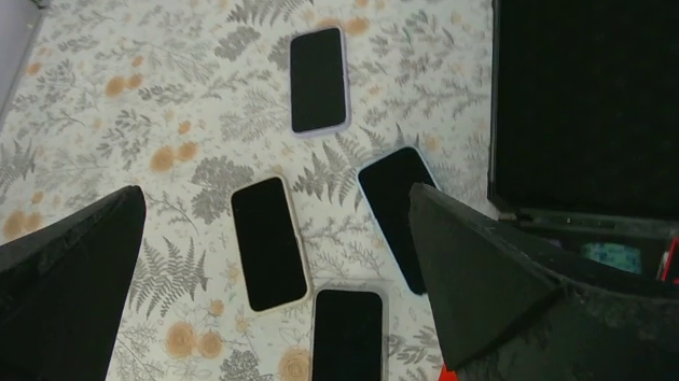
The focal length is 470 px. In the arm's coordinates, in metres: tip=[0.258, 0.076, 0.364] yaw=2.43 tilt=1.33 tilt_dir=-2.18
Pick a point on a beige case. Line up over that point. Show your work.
Beige case: pixel (255, 313)
Where the gripper would land: (430, 299)
Offset right in the picture ≈ -0.187 m
Offset up in the picture ≈ -0.007 m
Picture right, in the arm's axes = (cos(yaw), sin(yaw)) = (cos(2.43), sin(2.43)) = (-0.757, 0.653)
Picture up, in the arm's axes = (-sin(yaw), cos(yaw)) = (-0.653, -0.757)
Move = offset right × picture right + offset up × picture up = -0.187 × (-0.757, 0.653) + (-0.007) × (-0.653, -0.757) = (0.146, -0.117) m
Goal = tip + move = (0.258, 0.076) + (0.146, -0.117) = (0.404, -0.041) m
Distance to move = √(0.146² + (-0.117)²) = 0.187 m
Lined up to begin with (within 0.02 m)? 0.187 ≥ 0.02, so no
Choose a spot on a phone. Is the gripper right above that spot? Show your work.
Phone: pixel (319, 88)
Where the gripper would land: (430, 299)
Offset right in the picture ≈ -0.097 m
Offset up in the picture ≈ 0.253 m
Picture right, in the arm's axes = (cos(yaw), sin(yaw)) = (cos(2.43), sin(2.43)) = (-0.757, 0.653)
Picture up, in the arm's axes = (-sin(yaw), cos(yaw)) = (-0.653, -0.757)
Move = offset right × picture right + offset up × picture up = -0.097 × (-0.757, 0.653) + 0.253 × (-0.653, -0.757) = (-0.092, -0.255) m
Goal = tip + move = (0.258, 0.076) + (-0.092, -0.255) = (0.166, -0.179) m
Distance to move = √((-0.092)² + (-0.255)²) = 0.271 m
Lined up (within 0.02 m)? 0.271 ≥ 0.02, so no
